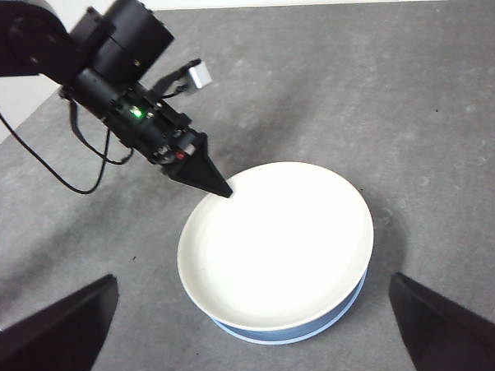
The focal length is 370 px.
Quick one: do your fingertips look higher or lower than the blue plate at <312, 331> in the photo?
The fingertips are higher in the photo.
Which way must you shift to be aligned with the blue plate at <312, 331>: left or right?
Right.
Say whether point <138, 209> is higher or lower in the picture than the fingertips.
In the picture, point <138, 209> appears higher than the fingertips.
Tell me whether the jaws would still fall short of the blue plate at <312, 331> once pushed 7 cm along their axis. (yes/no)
Yes
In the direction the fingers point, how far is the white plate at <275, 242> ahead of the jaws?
26.4 cm.
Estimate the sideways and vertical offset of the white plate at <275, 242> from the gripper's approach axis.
It's 2.5 cm right and 12.6 cm down.
